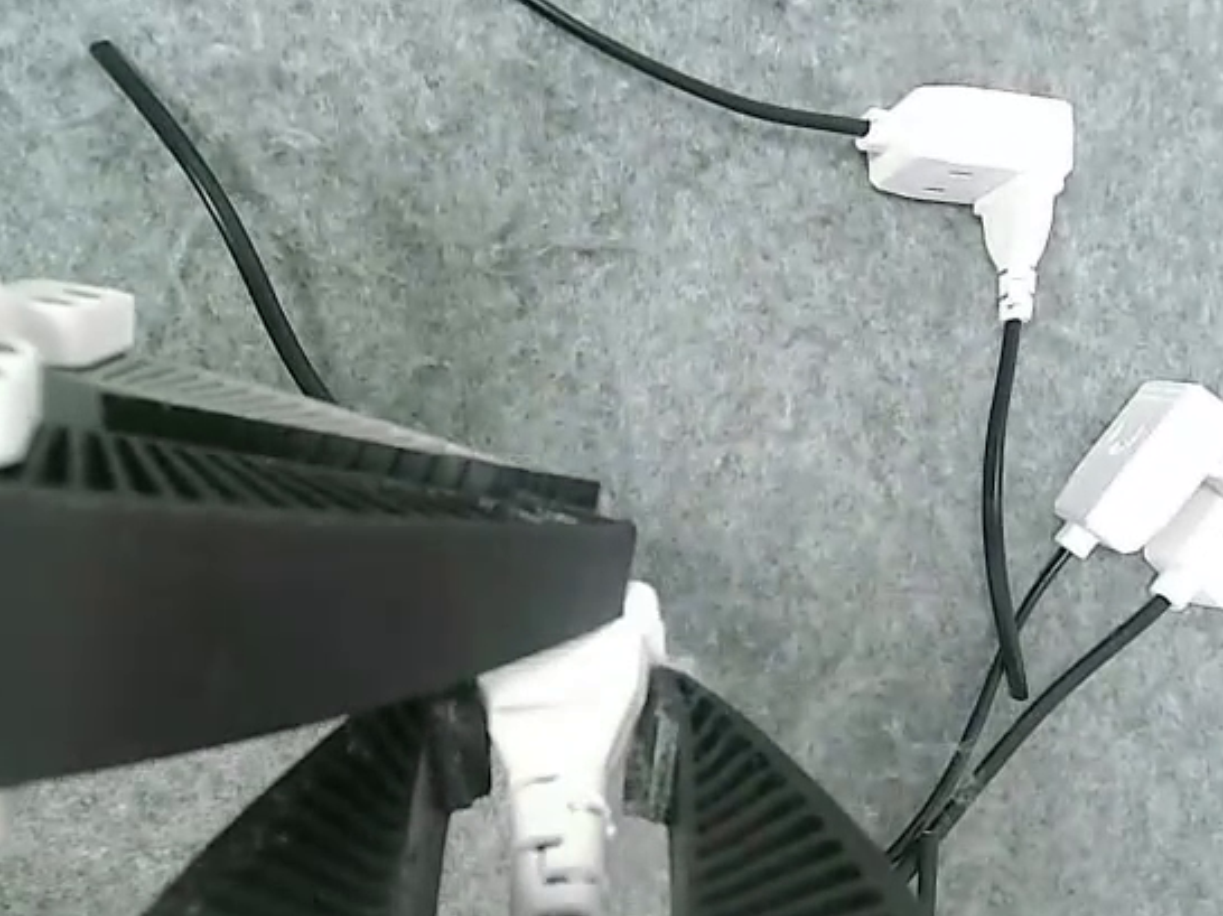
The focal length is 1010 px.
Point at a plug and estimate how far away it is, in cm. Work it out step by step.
Location: (991, 151)
Edge pixels: (869, 165), (1050, 214)
Apparent size = √((1050 − 869)² + (214 − 165)²) = 188 px
Actual size ≈ 5.2 cm
Distance = focal length × actual size ÷ apparent size = 1010 × 5.2 ÷ 188 = 27.9 cm
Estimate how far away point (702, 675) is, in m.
0.286
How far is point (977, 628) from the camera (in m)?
0.306
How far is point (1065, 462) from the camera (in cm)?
31.2
